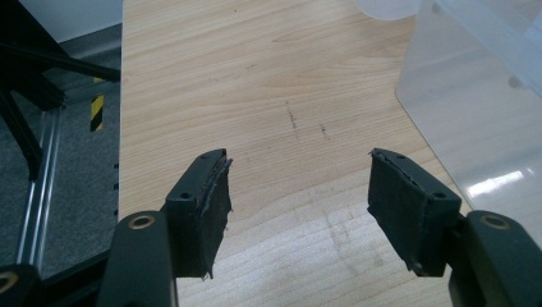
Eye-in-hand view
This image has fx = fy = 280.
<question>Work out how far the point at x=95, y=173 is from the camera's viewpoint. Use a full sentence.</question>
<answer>The camera's distance to the point at x=95, y=173 comes out to 980 millimeters.</answer>
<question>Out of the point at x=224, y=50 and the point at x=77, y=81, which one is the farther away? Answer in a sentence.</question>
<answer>Of the pair the point at x=224, y=50 and the point at x=77, y=81, the one farther out is the point at x=77, y=81.</answer>
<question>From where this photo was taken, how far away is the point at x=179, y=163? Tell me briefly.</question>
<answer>The depth at the point at x=179, y=163 is 226 millimeters.</answer>
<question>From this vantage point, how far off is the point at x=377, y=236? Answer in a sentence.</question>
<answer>The estimated depth of the point at x=377, y=236 from the camera is 177 millimeters.</answer>
